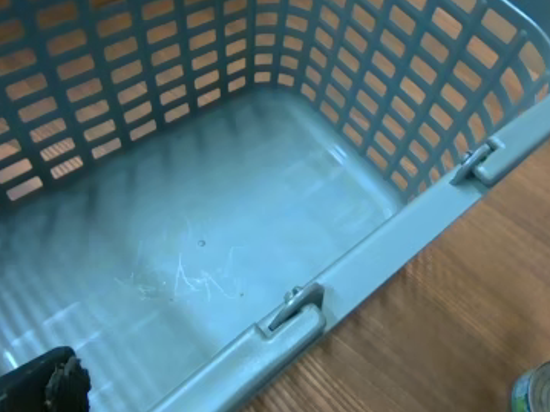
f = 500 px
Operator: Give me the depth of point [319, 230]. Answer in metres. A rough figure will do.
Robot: Around 0.46 metres.
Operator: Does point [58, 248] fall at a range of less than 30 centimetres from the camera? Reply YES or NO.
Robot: NO.
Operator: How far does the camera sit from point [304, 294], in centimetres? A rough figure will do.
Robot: Around 16 centimetres.
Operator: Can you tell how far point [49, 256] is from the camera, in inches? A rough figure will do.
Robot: Around 17 inches.
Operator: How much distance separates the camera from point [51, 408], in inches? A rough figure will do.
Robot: Around 4 inches.
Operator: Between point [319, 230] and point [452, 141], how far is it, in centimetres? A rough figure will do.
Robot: Around 15 centimetres.
